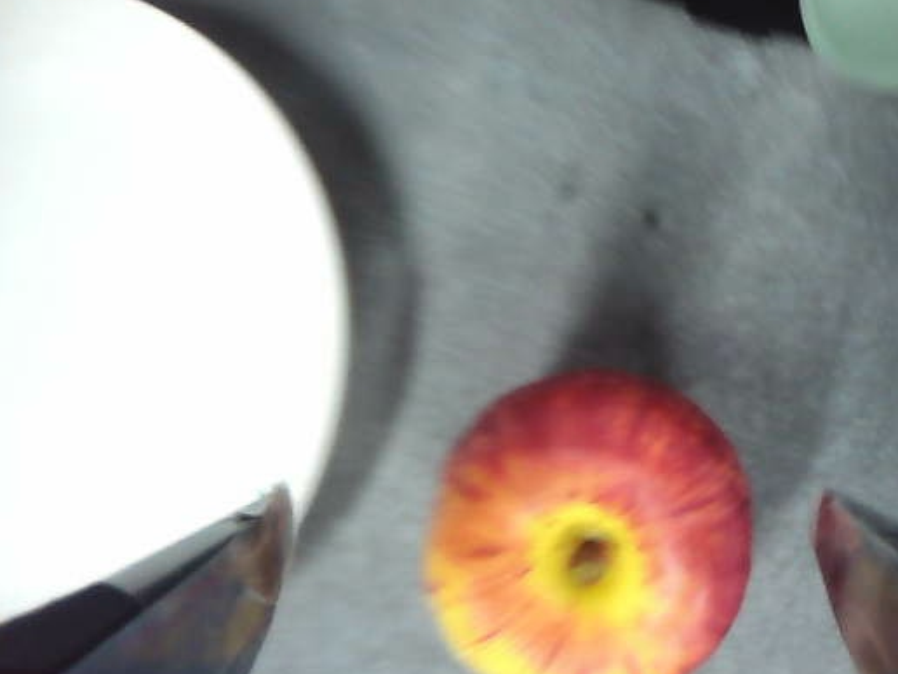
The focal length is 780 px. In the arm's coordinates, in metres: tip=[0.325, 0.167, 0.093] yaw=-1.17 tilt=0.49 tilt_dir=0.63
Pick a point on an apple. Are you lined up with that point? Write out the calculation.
Apple: pixel (587, 563)
Going straight down, the gripper lands at: (565, 504)
Gap right in the picture ≈ 0.003 m
Gap up in the picture ≈ -0.012 m
Picture right, in the arm's axes = (cos(yaw), sin(yaw)) = (cos(-1.17), sin(-1.17)) = (0.390, -0.921)
Picture up, in the arm's axes = (-sin(yaw), cos(yaw)) = (0.921, 0.390)
Move = gap right × picture right + gap up × picture up = 0.003 × (0.390, -0.921) + (-0.012) × (0.921, 0.390) = (-0.010, -0.007) m
Target = tip + move = (0.325, 0.167) + (-0.010, -0.007) = (0.315, 0.160) m
Length of the move = √((-0.010)² + (-0.007)²) = 0.012 m
Lined up (within 0.02 m)? 0.012 < 0.02, so yes
